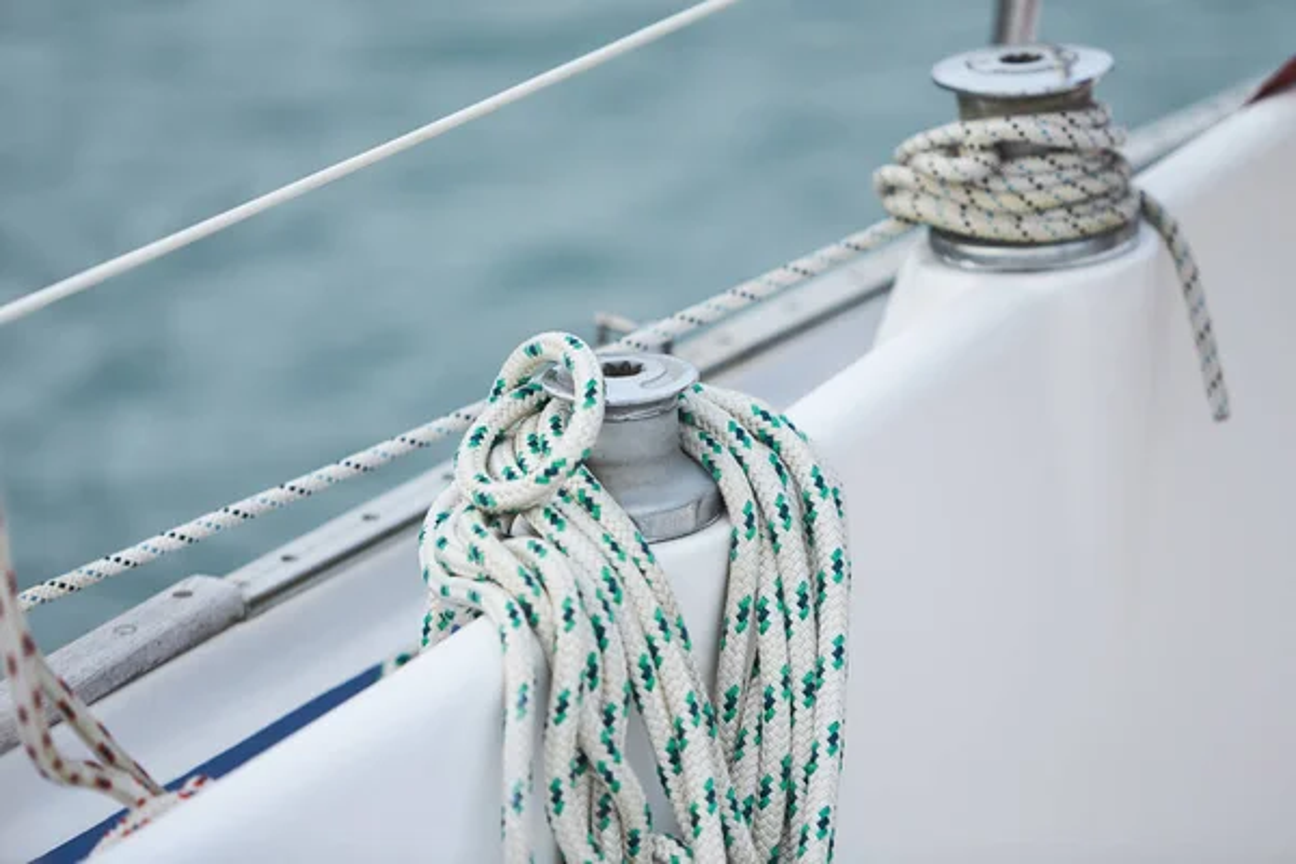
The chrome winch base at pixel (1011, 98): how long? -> 17 cm
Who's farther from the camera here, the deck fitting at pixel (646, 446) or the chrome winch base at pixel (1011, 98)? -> the chrome winch base
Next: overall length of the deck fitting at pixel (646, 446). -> 12 cm
